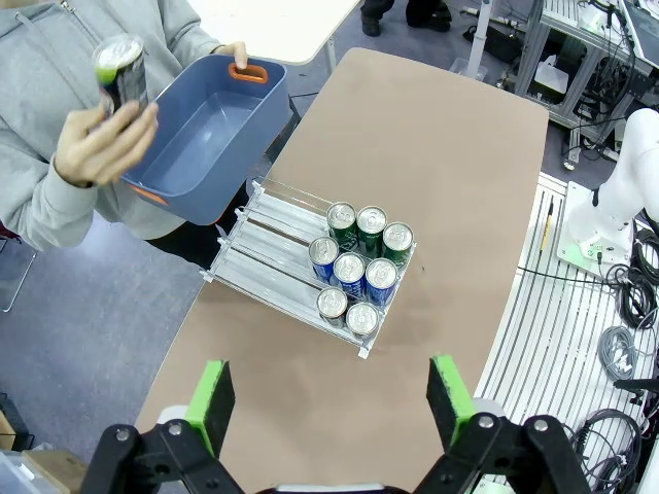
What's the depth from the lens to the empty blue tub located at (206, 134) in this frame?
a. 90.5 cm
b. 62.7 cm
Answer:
b. 62.7 cm
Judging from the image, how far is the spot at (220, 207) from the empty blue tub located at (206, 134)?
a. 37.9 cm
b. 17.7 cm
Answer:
b. 17.7 cm
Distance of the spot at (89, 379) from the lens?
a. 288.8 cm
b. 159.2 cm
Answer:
b. 159.2 cm
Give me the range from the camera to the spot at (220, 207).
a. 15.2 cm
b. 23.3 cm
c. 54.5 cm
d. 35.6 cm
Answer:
c. 54.5 cm
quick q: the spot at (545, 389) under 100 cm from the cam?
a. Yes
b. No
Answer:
a. Yes
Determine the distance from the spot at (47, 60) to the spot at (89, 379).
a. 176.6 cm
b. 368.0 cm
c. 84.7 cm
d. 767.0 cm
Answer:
a. 176.6 cm
